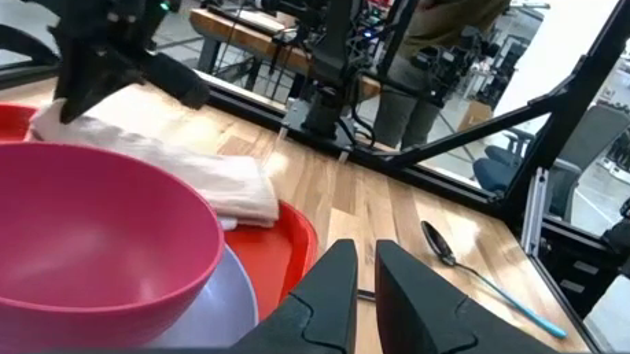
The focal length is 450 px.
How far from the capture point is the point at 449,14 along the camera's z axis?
169.4 cm

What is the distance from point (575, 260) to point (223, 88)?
0.723 metres

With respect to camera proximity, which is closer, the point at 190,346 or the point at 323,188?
the point at 190,346

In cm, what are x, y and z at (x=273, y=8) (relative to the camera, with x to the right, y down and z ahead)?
(-15.4, -63.4, 169.6)

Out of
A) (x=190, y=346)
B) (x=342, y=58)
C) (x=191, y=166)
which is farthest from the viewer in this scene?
(x=342, y=58)

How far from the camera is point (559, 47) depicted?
13.164 feet

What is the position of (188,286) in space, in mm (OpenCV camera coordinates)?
(-59, 51, 210)

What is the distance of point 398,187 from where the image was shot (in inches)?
29.55

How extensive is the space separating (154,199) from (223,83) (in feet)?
1.975

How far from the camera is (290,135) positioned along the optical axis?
30.16 inches

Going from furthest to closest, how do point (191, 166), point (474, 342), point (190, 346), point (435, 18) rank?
point (435, 18)
point (191, 166)
point (190, 346)
point (474, 342)

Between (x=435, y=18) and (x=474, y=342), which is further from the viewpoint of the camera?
(x=435, y=18)

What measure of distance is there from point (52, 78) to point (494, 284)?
65.0 cm

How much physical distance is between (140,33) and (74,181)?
15.7 centimetres

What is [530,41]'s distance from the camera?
4.198 meters

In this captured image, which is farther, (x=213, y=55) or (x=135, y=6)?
(x=213, y=55)

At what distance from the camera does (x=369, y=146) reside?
2.663 feet

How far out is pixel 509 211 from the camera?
777 millimetres

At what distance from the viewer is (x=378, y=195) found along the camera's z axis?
68.1cm

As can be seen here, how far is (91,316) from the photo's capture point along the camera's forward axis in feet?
0.605

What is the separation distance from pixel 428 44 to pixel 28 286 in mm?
1730

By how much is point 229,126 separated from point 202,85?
311 mm

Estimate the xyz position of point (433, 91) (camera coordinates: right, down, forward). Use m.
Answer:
(0.497, -0.360, 1.861)
